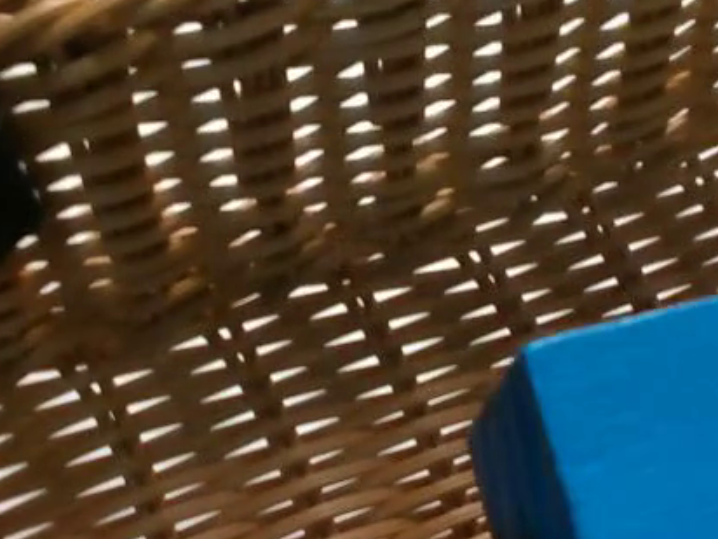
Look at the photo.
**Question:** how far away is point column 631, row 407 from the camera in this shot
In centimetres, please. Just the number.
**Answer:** 9.8

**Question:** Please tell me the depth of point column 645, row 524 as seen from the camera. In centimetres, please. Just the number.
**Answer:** 9.4

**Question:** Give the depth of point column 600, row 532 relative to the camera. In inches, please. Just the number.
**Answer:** 3.7

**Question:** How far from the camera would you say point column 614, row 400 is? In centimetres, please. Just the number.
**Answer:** 9.8

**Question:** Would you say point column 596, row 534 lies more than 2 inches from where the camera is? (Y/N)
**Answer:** Y

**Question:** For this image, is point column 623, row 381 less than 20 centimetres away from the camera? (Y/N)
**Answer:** Y

